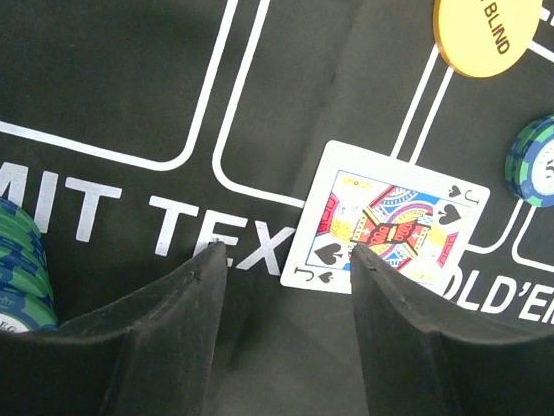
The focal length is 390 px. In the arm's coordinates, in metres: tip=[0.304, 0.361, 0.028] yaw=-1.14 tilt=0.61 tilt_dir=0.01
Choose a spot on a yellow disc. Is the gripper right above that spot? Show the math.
Yellow disc: pixel (487, 9)
Going straight down, the gripper lands at: (279, 242)
Offset right in the picture ≈ 0.081 m
Offset up in the picture ≈ 0.088 m
Picture right, in the arm's axes = (cos(yaw), sin(yaw)) = (cos(-1.14), sin(-1.14)) = (0.418, -0.909)
Picture up, in the arm's axes = (-sin(yaw), cos(yaw)) = (0.909, 0.418)
Move = offset right * picture right + offset up * picture up = 0.081 * (0.418, -0.909) + 0.088 * (0.909, 0.418) = (0.114, -0.037) m
Target = tip + move = (0.304, 0.361) + (0.114, -0.037) = (0.418, 0.324) m
Length of the move = sqrt(0.114^2 + (-0.037)^2) = 0.120 m
Lined up (within 0.02 m)? 0.120 >= 0.02, so no
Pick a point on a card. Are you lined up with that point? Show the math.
Card: pixel (416, 214)
Going straight down, the gripper lands at: (279, 242)
Offset right in the picture ≈ 0.063 m
Offset up in the picture ≈ 0.005 m
Picture right, in the arm's axes = (cos(yaw), sin(yaw)) = (cos(-1.14), sin(-1.14)) = (0.418, -0.909)
Picture up, in the arm's axes = (-sin(yaw), cos(yaw)) = (0.909, 0.418)
Move = offset right * picture right + offset up * picture up = 0.063 * (0.418, -0.909) + 0.005 * (0.909, 0.418) = (0.031, -0.055) m
Target = tip + move = (0.304, 0.361) + (0.031, -0.055) = (0.335, 0.306) m
Length of the move = sqrt(0.031^2 + (-0.055)^2) = 0.063 m
Lined up (within 0.02 m)? 0.063 >= 0.02, so no
